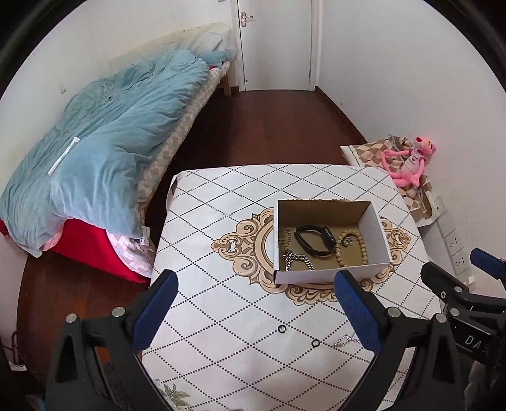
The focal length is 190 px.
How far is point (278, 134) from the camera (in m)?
1.378
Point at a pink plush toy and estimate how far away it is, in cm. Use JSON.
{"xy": [410, 173], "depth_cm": 64.5}
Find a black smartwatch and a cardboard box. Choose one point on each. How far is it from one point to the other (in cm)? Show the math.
Black smartwatch: at (327, 237), depth ≈ 31.4 cm
Cardboard box: at (340, 216), depth ≈ 33.8 cm
Gap across the image ≈ 5.0 cm
Depth gap = 33.8 − 31.4 = 2.4 cm
Straight-line distance = √(gap across the image² + depth gap²) = √(5.0² + 2.4²) = 5.5 cm
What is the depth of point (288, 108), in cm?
167.4
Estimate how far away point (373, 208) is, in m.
0.295
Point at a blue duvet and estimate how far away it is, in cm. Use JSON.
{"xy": [122, 117], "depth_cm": 43.6}
